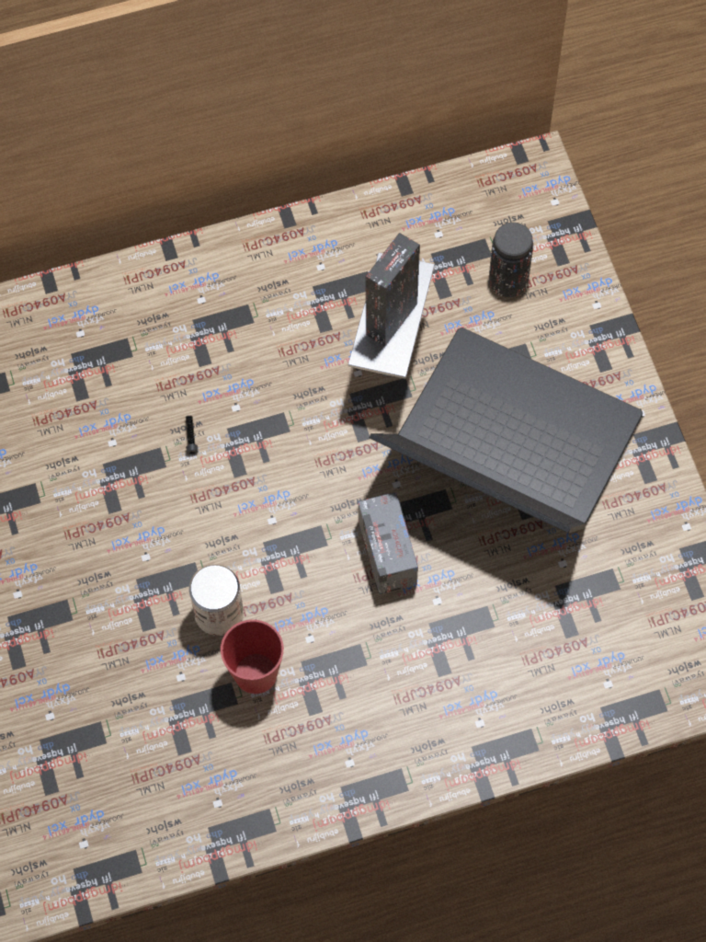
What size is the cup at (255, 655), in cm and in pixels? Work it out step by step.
Actual span ≈ 10.4 cm
Endpoints: (235, 624), (274, 683)
Span in pixels = √((274 − 235)² + (683 − 624)²) = 71 px
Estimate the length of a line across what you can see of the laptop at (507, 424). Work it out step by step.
Actual span ≈ 32.1 cm
Endpoints: (425, 385), (611, 474)
Span in pixels = √((611 − 425)² + (474 − 385)²) = 206 px
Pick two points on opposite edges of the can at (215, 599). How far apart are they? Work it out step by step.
Actual span ≈ 7.1 cm
Endpoints: (192, 604), (241, 595)
Span in pixels = √((241 − 192)² + (604 − 595)²) = 50 px
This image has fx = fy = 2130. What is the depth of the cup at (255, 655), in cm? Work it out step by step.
Distance = focal length × actual span / span in pixels = 2130 × 10.4 / 71 = 312.0 cm
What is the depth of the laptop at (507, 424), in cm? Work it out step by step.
Distance = focal length × actual span / span in pixels = 2130 × 32.1 / 206 = 331.9 cm
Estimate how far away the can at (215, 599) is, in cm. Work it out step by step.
Distance = focal length × actual span / span in pixels = 2130 × 7.1 / 50 = 302.5 cm
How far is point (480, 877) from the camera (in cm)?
371.3
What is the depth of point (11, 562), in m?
3.211
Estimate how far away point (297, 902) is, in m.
3.697
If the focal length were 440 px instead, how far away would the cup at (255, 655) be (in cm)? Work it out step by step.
Distance = focal length × actual span / span in pixels = 440 × 10.4 / 71 = 64.5 cm
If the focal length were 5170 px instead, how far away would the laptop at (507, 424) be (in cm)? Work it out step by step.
Distance = focal length × actual span / span in pixels = 5170 × 32.1 / 206 = 805.6 cm
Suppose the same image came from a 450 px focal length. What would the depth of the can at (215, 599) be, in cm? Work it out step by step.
Distance = focal length × actual span / span in pixels = 450 × 7.1 / 50 = 63.9 cm
